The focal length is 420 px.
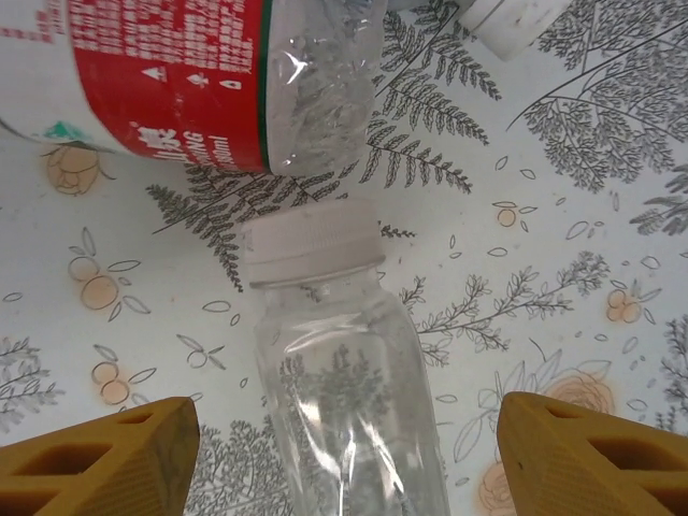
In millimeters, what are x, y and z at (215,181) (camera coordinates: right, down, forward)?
(-45, -28, 152)

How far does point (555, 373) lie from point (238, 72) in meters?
0.17

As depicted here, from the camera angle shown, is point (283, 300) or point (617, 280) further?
point (617, 280)

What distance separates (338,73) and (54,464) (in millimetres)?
93

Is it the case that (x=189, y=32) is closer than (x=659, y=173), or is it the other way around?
(x=189, y=32)

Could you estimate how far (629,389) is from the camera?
0.18 m

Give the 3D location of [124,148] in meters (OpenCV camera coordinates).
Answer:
(-0.056, -0.028, 0.109)

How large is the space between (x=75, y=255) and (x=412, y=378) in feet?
0.43

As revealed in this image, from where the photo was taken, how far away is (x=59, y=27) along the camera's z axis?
84 millimetres

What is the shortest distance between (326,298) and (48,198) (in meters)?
0.10

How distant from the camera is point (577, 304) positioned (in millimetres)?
177

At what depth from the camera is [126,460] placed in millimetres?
66

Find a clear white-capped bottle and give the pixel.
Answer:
(323, 323)

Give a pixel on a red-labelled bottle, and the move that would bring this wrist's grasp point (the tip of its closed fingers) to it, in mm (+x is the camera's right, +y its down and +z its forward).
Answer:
(172, 86), offset (-37, -71, -4)

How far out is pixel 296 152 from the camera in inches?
4.05

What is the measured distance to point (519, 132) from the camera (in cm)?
16.7

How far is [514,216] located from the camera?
0.17 meters

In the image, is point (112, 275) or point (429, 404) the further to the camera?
point (429, 404)

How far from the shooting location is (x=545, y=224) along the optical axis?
0.17 metres
